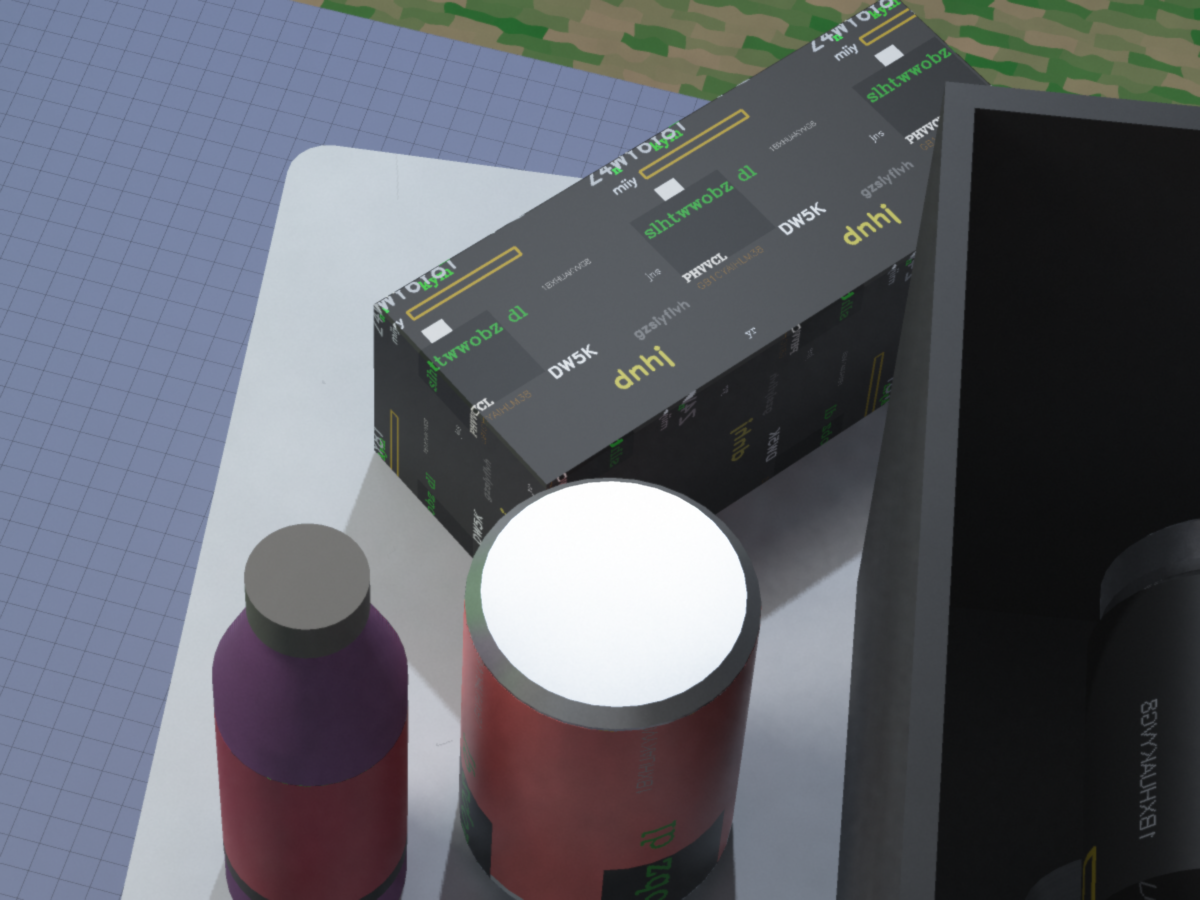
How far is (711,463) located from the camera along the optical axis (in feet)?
3.673

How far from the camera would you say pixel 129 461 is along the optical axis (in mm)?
1148

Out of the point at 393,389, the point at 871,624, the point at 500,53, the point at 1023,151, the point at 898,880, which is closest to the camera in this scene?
the point at 898,880

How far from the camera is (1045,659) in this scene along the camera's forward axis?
112.0 centimetres

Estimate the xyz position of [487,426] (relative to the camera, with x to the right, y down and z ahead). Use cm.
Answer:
(-3.0, -0.6, 107.4)

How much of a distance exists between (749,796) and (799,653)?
0.048 metres

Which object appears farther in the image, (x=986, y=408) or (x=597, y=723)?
(x=986, y=408)

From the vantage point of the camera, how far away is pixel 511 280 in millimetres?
1100

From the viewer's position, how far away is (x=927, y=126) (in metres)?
1.138

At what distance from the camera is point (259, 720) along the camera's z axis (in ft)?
3.209

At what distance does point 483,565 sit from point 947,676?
0.564 feet

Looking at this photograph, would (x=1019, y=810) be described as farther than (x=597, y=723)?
Yes

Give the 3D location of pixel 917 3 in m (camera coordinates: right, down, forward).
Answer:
(0.173, -0.243, 2.190)

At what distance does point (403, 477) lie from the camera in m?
1.145

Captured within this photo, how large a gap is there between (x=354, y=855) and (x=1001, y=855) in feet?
0.591

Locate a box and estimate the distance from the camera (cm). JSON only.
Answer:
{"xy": [679, 294], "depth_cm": 110.0}

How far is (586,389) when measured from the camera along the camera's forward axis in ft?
3.546

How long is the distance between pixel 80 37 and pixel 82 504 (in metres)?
0.172
